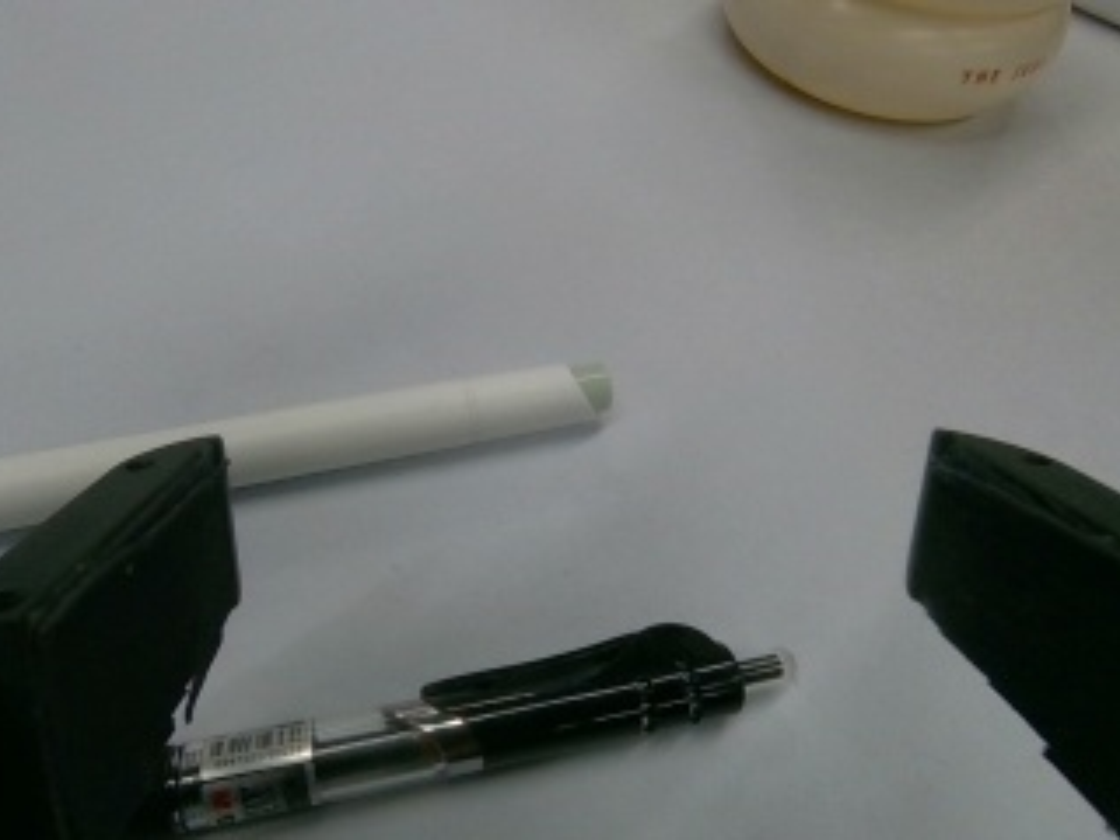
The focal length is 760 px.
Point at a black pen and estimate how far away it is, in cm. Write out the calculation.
Position in the image: (491, 719)
Edge pixels: (454, 679), (475, 771)
Size in pixels = √((475 − 454)² + (771 − 679)²) = 94 px
Real size ≈ 1.4 cm
Distance = focal length × real size / size in pixels = 760 × 1.4 / 94 = 11.3 cm
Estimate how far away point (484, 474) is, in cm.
15.0
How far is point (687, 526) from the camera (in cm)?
14.7
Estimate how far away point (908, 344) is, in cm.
17.9
